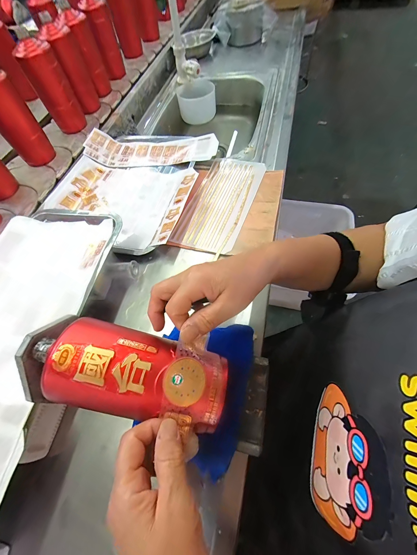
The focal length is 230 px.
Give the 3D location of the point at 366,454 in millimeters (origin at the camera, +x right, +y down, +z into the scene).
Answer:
(129, 145, 189)

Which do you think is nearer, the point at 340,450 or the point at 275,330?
the point at 340,450

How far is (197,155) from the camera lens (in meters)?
0.533

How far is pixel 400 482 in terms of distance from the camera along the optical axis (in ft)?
0.525

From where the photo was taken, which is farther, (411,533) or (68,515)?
(68,515)

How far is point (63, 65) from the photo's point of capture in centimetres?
56.2

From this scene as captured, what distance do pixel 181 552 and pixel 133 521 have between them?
1.41 inches

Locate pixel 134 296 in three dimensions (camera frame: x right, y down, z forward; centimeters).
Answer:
(-12.7, 3.3, 39.9)

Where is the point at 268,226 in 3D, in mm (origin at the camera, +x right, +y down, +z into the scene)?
(109, -92, 419)

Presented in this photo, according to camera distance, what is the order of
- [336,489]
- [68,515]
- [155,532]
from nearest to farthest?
[155,532] → [336,489] → [68,515]

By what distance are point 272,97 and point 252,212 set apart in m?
0.438

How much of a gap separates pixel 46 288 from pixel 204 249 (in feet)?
0.878

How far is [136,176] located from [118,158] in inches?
3.51

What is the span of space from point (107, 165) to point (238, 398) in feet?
1.942

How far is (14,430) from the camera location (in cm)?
25.8

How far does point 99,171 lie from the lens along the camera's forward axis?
1.839ft

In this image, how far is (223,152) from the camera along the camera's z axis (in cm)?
76.5

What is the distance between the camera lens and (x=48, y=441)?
296 mm

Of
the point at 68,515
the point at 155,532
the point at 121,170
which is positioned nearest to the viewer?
the point at 155,532

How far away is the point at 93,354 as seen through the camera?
0.213 m

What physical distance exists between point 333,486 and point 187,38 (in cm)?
122.9

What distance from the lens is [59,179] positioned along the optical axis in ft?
1.761

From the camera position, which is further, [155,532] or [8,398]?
[8,398]
